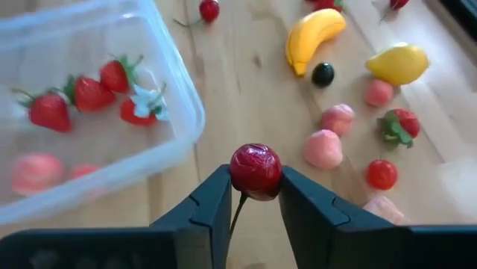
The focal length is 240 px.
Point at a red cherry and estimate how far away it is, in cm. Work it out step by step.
Location: (256, 171)
Edges: (236, 189), (280, 188)
Apparent size = sqrt((280 - 236)^2 + (189 - 188)^2) = 44 px
True size: about 1.7 cm
Depth = focal length * true size / apparent size = 240 * 1.7 / 44 = 9.3 cm
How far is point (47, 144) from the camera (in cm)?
22.3
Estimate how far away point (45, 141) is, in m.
0.224
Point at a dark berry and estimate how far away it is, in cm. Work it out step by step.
Location: (323, 73)
Edges: (322, 63), (322, 88)
Apparent size = 88 - 63 = 25 px
True size: about 2.6 cm
Depth = focal length * true size / apparent size = 240 * 2.6 / 25 = 25.0 cm
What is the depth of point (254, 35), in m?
0.296
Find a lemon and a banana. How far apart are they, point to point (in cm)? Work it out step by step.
Lemon: pixel (399, 63), depth: about 24.0 cm
Banana: pixel (313, 33), depth: about 26.1 cm
Difference in the image plane: about 8.9 cm
Depth difference = 26.1 - 24.0 = 2.1 cm
Distance = sqrt(difference in the image plane^2 + depth difference^2) = sqrt(8.9^2 + 2.1^2) = 9.1 cm
